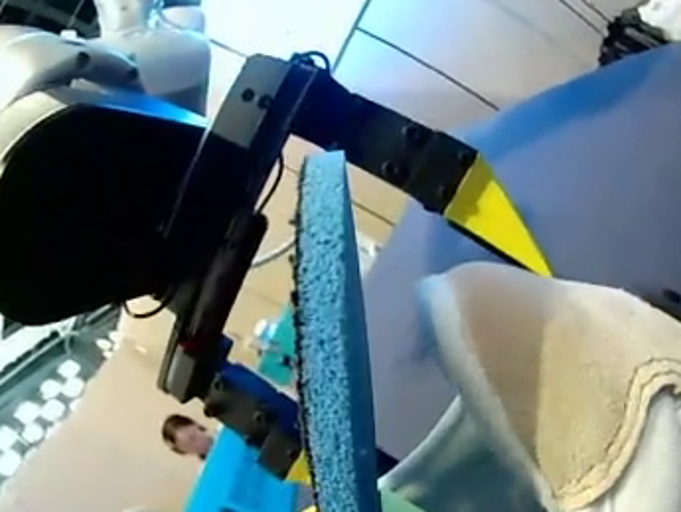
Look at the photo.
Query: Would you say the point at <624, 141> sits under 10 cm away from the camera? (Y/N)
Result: N
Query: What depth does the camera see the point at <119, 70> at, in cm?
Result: Around 16.9 cm
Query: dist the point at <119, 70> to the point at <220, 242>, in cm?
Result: Around 11.4 cm
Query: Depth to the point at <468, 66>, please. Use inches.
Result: Around 74.8 in
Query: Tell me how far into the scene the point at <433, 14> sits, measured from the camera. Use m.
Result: Around 1.834 m
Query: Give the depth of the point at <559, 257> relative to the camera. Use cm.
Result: Around 25.1 cm
